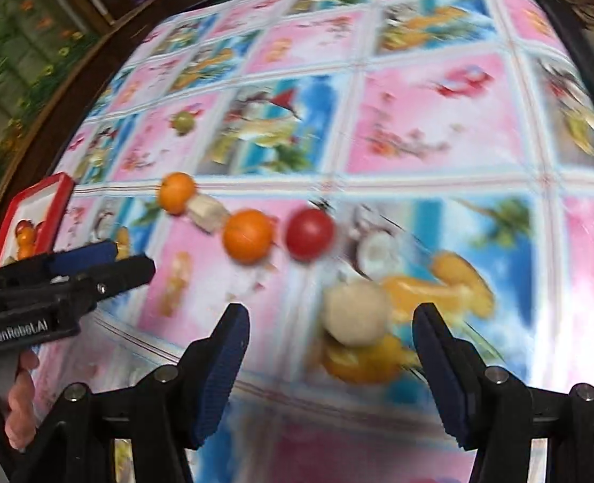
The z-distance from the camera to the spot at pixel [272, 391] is 184 mm.
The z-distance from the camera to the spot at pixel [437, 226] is 185 mm.
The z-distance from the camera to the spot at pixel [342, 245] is 209 mm.
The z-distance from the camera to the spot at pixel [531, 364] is 127 mm.
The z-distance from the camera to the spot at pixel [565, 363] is 117 mm.
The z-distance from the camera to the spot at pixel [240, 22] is 452 mm.
